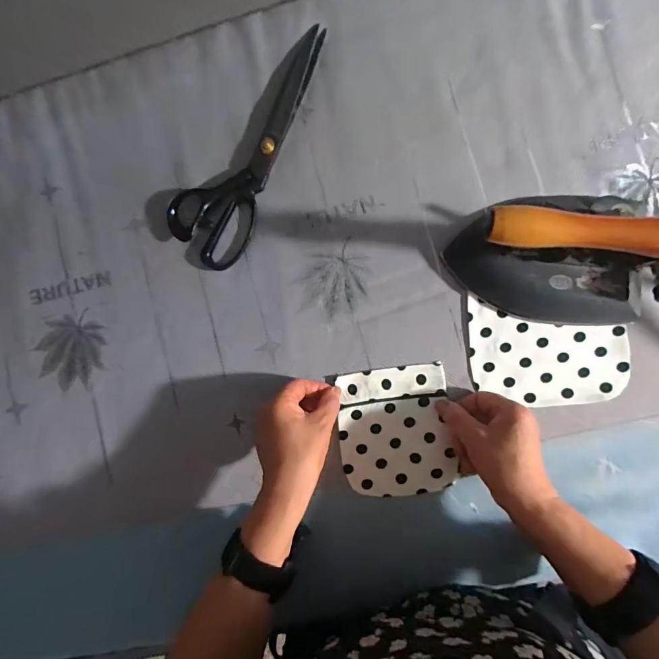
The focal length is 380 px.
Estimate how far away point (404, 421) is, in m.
0.407
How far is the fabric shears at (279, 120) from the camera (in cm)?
44.0
